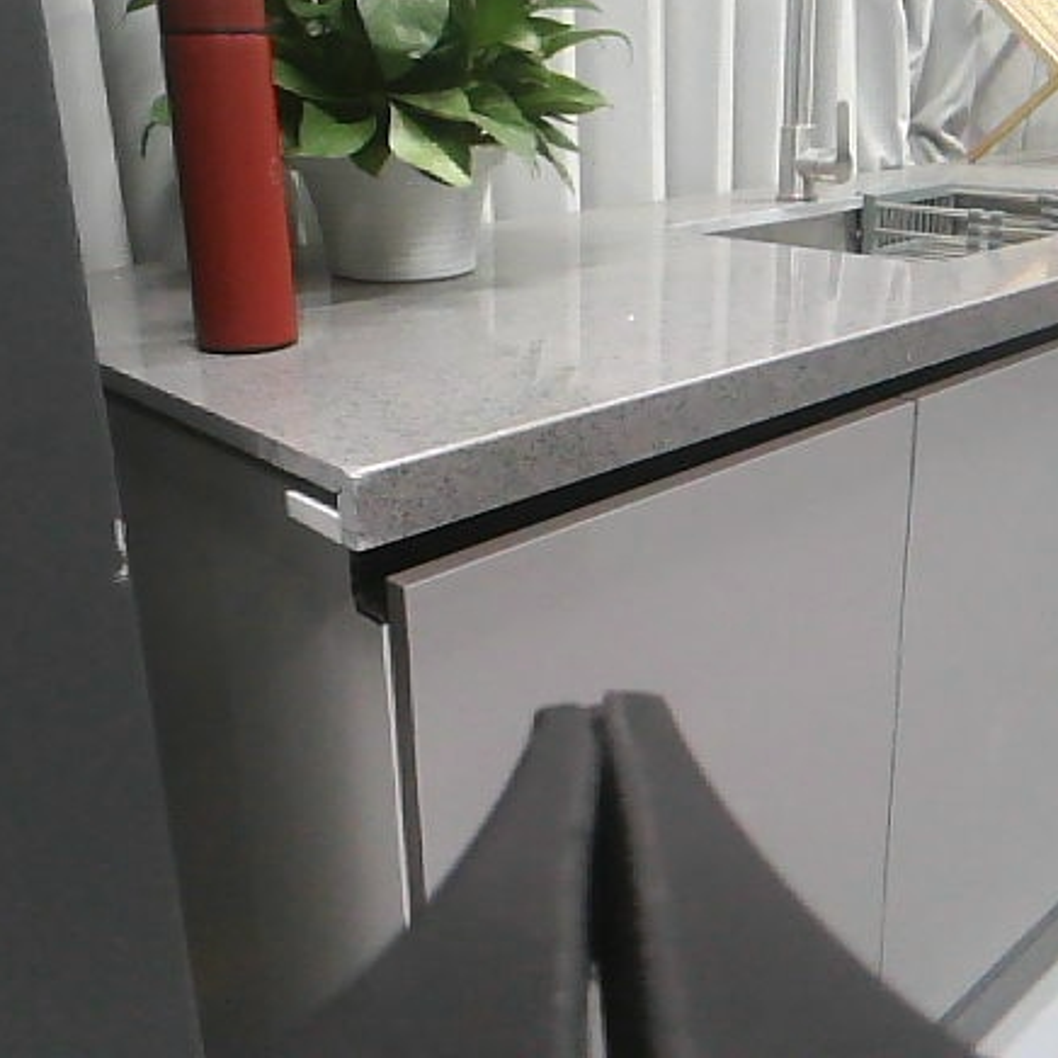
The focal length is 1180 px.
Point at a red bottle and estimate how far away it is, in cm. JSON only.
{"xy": [214, 20], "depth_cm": 71.6}
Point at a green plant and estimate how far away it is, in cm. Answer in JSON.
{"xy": [418, 32], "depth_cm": 87.0}
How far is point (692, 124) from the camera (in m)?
1.539
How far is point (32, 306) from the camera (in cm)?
44.8
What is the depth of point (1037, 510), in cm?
109.5
